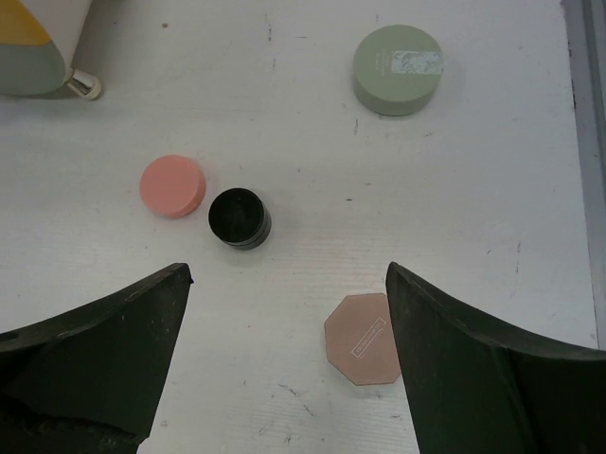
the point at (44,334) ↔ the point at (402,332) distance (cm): 10.4
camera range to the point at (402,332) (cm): 12.8
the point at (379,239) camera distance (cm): 30.8
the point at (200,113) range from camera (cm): 35.2
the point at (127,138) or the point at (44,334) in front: point at (44,334)
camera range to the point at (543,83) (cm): 32.5
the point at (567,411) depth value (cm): 5.4
